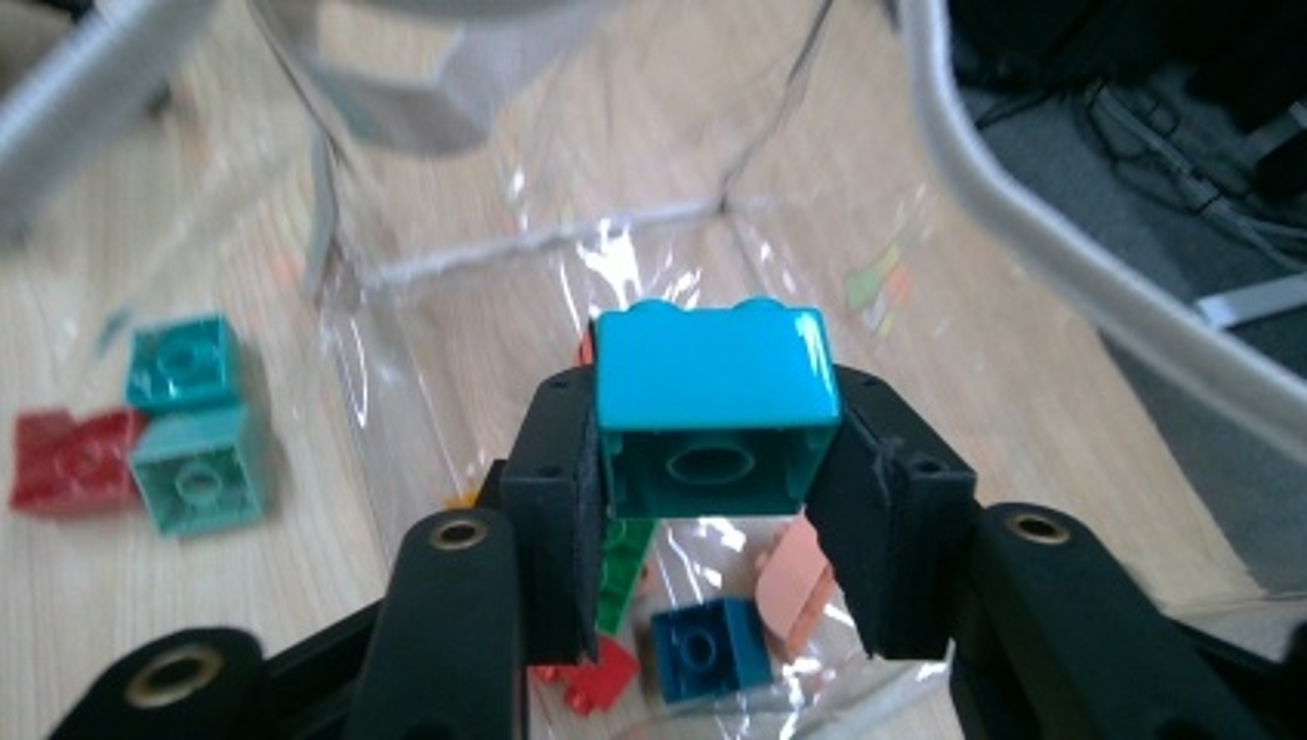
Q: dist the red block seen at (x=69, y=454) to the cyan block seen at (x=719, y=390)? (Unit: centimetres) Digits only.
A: 24.4
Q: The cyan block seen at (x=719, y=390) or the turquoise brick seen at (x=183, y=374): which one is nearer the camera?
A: cyan block
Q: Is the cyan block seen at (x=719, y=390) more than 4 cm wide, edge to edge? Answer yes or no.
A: no
